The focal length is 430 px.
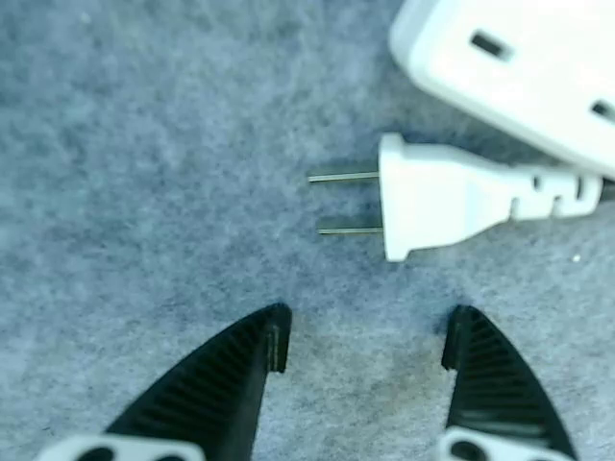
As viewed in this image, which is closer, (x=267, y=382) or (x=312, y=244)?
(x=312, y=244)

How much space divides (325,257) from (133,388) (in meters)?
0.079

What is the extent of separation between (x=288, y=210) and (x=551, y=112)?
0.192 ft

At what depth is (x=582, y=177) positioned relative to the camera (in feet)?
0.278

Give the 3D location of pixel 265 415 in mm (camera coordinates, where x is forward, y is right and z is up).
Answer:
(148, -18, -63)

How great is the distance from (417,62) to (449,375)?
105 millimetres

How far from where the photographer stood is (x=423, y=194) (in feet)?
0.288

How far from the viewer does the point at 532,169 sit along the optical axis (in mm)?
87

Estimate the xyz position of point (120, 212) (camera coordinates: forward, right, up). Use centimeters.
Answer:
(10.5, -4.8, 0.4)

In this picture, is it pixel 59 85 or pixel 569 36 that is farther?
pixel 59 85

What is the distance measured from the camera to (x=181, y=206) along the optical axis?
0.341ft

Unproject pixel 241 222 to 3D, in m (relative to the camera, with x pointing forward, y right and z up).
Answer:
(0.107, -0.019, 0.002)

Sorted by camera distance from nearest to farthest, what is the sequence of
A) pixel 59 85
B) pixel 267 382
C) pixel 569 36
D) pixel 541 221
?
pixel 569 36, pixel 59 85, pixel 541 221, pixel 267 382

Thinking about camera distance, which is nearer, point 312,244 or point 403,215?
point 403,215

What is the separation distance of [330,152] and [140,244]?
2.11 inches

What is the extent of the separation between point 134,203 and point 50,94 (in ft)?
0.091

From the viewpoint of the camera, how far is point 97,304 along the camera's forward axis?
0.120 meters

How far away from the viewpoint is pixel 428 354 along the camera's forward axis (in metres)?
0.134

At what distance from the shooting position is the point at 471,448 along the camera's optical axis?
0.231ft

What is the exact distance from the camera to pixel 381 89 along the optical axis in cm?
9.0

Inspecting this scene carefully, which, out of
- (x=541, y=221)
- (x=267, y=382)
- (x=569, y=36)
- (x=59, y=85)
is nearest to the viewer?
(x=569, y=36)

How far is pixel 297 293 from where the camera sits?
0.120 metres

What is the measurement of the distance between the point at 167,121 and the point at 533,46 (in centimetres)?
7.1
